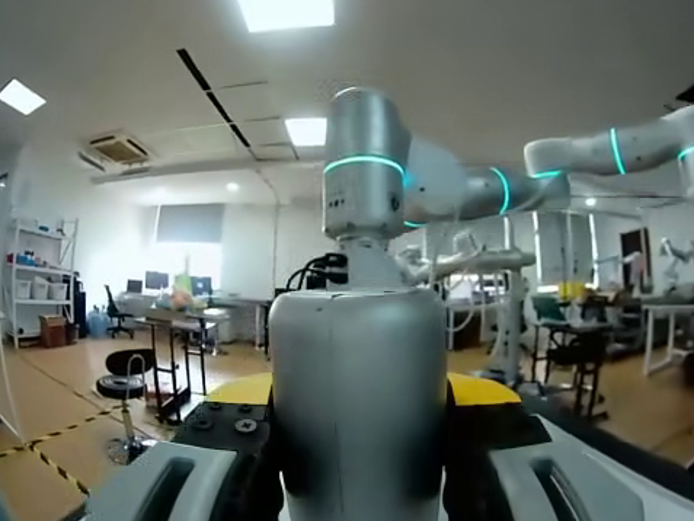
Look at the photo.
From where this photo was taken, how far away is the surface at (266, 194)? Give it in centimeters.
Close to 475.1 centimeters.
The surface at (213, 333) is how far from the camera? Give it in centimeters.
455.1 centimeters.
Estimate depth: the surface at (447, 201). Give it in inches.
Maybe 15.5 inches.
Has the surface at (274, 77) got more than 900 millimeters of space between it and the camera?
Yes
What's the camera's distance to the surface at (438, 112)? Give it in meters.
The depth is 2.628 meters.
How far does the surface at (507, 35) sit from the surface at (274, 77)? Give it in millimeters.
Straight line: 1827 millimeters.
